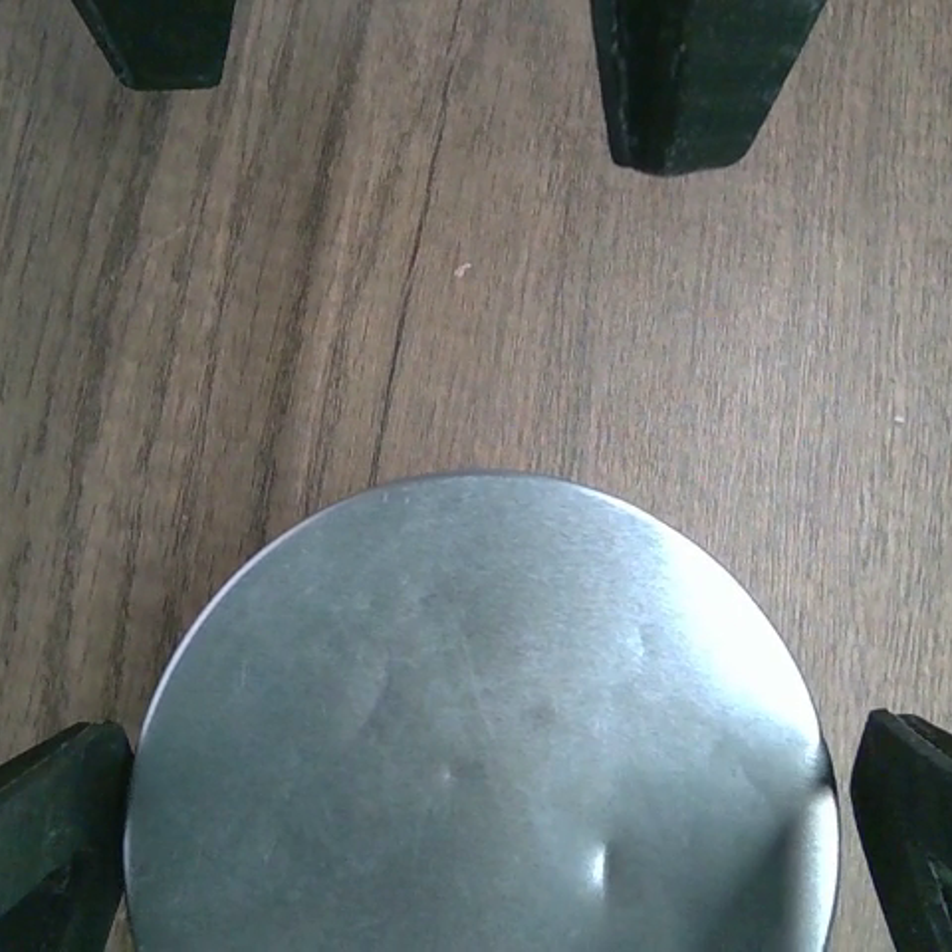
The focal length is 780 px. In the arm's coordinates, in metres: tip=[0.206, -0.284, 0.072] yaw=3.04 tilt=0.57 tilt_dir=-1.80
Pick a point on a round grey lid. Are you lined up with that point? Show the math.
Round grey lid: at (480, 713)
Going straight down, the gripper lands at: (496, 766)
Gap right in the image ≈ -0.002 m
Gap up in the image ≈ 0.008 m
Image right, in the arm's axes = (cos(yaw), sin(yaw)) = (cos(3.04), sin(3.04)) = (-0.995, 0.101)
Image up, in the arm's axes = (-sin(yaw), cos(yaw)) = (-0.101, -0.995)
Move = gap right × image right + gap up × image up = -0.002 × (-0.995, 0.101) + 0.008 × (-0.101, -0.995) = (0.001, -0.008) m
Goal = tip + move = (0.206, -0.284) + (0.001, -0.008) = (0.207, -0.292) m
Distance to move = √(0.001² + (-0.008)²) = 0.008 m
Lined up (within 0.02 m)? 0.008 < 0.02, so yes
